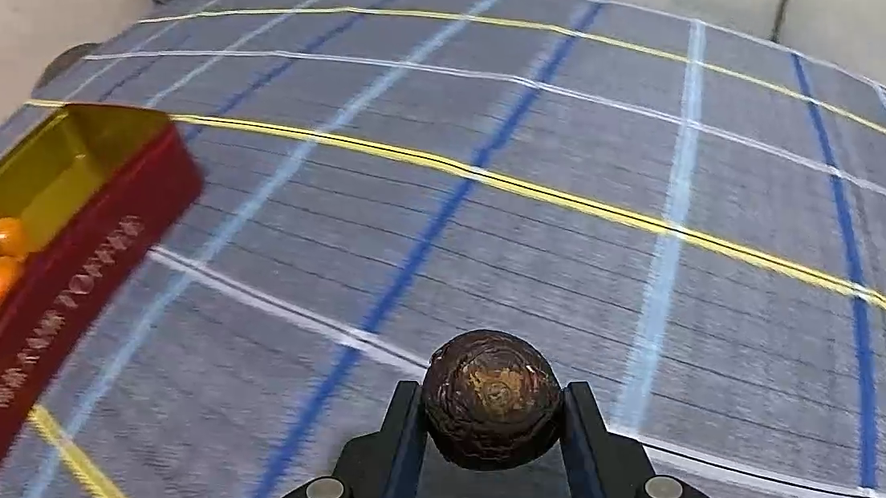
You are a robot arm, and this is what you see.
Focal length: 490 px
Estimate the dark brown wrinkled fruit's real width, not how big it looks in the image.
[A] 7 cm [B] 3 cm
B
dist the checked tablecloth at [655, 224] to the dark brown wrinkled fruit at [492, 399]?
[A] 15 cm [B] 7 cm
A
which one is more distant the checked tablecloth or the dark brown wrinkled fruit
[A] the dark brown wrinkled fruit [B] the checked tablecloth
B
